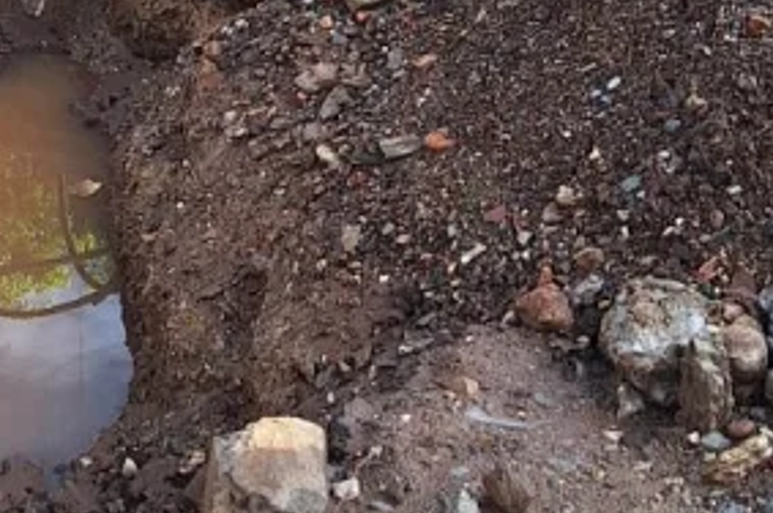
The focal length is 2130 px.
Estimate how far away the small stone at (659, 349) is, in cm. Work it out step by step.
Edge pixels: (683, 281), (630, 390)
Actual size ≈ 22.2 cm
Size in the image = √((683 - 630)² + (390 - 281)²) = 121 px
Depth = focal length × actual size / size in the image = 2130 × 22.2 / 121 = 390.8 cm
